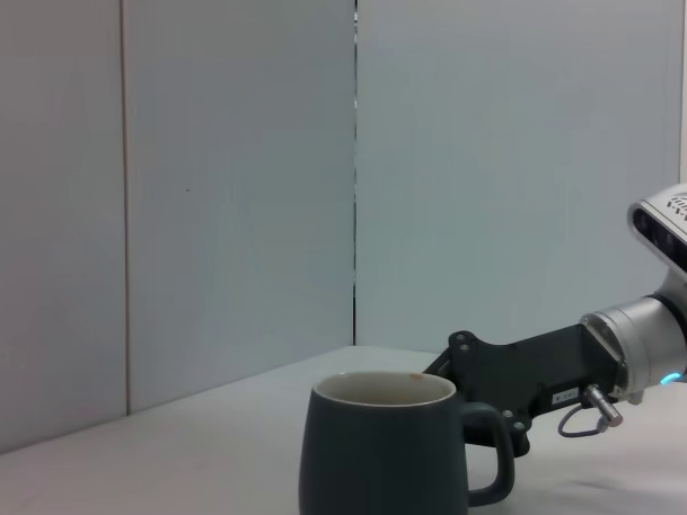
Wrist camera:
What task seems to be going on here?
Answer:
A robot arm handling a mug
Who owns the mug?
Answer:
Can't tell from the photo
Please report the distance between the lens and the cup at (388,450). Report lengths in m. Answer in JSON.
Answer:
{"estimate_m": 0.339}
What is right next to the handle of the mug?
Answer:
The black gripper of a robot arm is next to the mug's handle.
